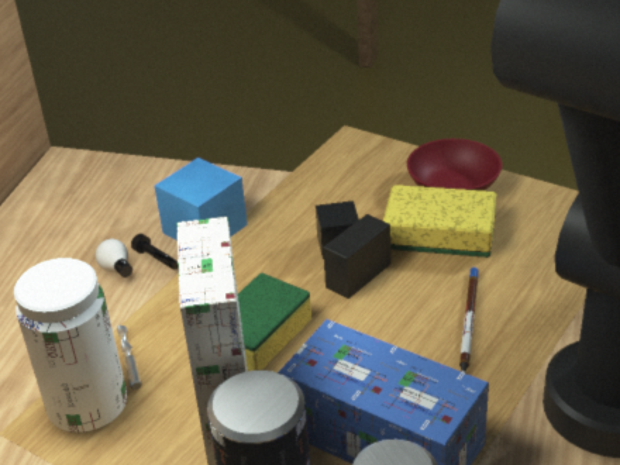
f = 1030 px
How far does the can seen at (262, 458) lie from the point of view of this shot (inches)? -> It's roughly 27 inches from the lens.
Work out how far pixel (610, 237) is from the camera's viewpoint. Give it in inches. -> I'd say 26 inches.
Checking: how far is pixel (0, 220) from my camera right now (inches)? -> 43 inches or so.
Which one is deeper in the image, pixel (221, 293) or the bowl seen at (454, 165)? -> Looks like the bowl seen at (454, 165).
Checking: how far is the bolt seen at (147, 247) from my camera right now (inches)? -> Estimated at 40 inches.
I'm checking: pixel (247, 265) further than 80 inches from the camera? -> no
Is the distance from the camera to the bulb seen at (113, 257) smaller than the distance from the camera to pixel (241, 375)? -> no
